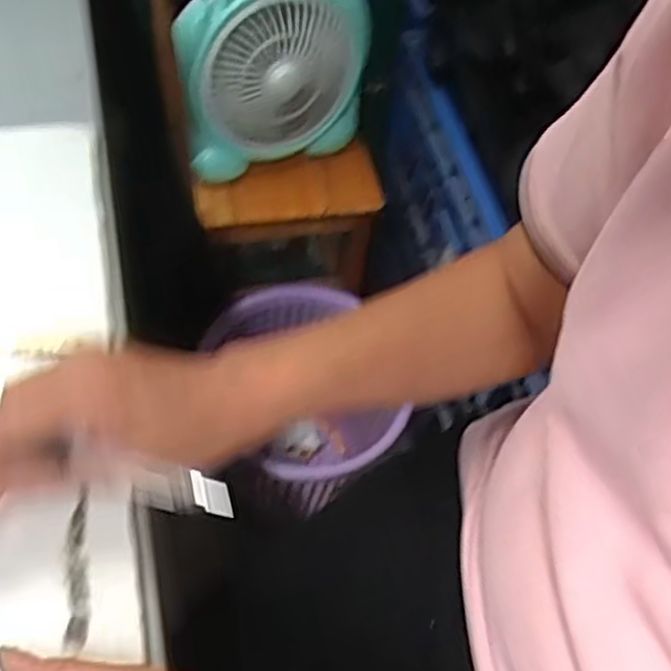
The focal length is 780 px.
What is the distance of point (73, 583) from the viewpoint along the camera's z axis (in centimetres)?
35.3

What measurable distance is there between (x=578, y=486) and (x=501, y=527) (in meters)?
0.08

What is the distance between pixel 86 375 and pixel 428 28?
0.89m

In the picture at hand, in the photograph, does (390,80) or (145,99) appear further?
(145,99)

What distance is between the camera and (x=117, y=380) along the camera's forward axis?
0.34 metres

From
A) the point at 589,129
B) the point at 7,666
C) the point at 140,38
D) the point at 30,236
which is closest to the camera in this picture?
the point at 7,666

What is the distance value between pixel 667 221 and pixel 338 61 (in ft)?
2.34

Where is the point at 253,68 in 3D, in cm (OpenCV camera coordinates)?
(-8.9, -29.0, 83.6)

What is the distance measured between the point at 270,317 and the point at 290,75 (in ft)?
1.08

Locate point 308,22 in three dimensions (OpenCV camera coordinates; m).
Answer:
(-0.030, -0.348, 0.855)

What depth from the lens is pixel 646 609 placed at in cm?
30.5

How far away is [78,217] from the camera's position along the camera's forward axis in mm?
600

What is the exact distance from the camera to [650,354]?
0.29 meters

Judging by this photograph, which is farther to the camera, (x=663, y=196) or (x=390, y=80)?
(x=390, y=80)

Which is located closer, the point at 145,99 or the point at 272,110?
the point at 272,110

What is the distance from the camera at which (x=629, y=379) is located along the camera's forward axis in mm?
297

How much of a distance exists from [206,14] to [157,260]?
0.52 m

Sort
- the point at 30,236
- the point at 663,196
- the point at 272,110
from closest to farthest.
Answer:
the point at 663,196 → the point at 30,236 → the point at 272,110

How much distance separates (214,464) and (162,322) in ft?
3.30

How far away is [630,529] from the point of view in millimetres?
309

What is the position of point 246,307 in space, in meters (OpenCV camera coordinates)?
(-0.118, -0.037, 1.025)

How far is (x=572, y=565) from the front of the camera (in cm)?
34.0

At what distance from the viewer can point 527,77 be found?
0.91 metres
